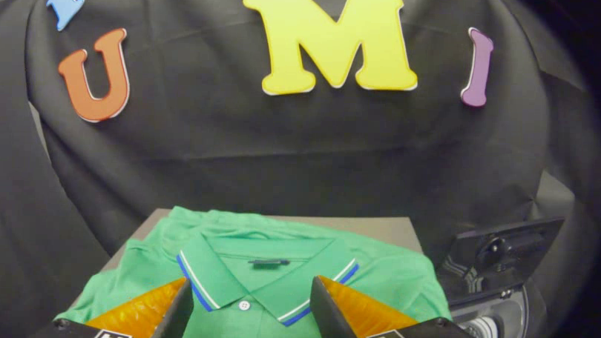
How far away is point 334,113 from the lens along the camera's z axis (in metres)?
0.541

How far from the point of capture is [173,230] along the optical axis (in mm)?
242

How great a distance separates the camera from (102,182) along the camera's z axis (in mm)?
607

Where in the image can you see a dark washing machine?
[498,323]

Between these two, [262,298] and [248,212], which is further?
[248,212]

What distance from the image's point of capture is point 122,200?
641 millimetres

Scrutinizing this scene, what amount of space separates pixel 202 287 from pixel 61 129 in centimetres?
81.5

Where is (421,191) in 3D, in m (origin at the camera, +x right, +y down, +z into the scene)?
(0.383, 0.070, 0.674)

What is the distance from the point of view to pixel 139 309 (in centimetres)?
7.7

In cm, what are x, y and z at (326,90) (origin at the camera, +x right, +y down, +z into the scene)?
(6.3, -20.1, 51.2)

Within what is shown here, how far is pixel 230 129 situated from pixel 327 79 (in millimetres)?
266

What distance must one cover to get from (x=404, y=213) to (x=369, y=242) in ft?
1.830

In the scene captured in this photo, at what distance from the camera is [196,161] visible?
594 mm

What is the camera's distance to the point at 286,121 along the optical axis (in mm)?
548

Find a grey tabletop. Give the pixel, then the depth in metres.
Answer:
(368, 227), 0.273 metres

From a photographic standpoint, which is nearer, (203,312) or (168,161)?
(203,312)

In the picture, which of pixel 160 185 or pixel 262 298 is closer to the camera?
pixel 262 298

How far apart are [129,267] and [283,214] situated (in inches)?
21.05

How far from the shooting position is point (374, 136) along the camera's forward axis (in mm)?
576
